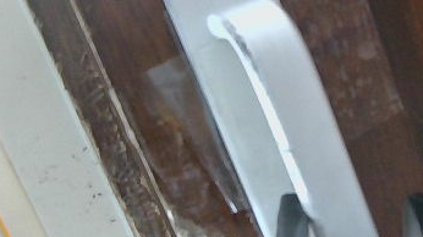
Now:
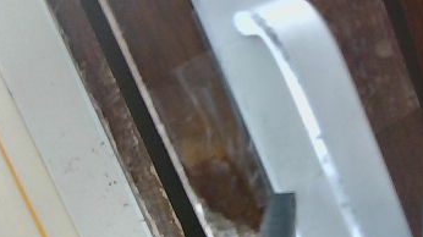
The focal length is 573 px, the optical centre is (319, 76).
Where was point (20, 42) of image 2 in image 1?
out of view
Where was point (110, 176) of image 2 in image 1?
[94, 187]
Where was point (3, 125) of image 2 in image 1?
out of view
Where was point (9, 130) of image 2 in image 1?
out of view
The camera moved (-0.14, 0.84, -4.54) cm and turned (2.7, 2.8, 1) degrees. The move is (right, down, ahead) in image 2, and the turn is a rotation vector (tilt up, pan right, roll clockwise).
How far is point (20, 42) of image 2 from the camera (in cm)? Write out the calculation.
In image 1: out of view, so can't triangulate
Depth: about 23.7 cm
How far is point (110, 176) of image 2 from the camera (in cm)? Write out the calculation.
In image 1: (94, 187)
Lens distortion: small
With the camera's turn undone = (94, 187) rotated by (-2.7, -2.8, -1) degrees = (61, 222)
Shift in x = 61 - 110 = -49 px
Pixels from centre = 61 - 319 = -258 px
Depth = (focal length * move right - pixels from centre * move ahead) / shift = (573 * (-0.14) - (-258) * (-4.54)) / (-49) = (-80.22 - 1171.32) / (-49) = -1251.54 / (-49) = 25.5 cm
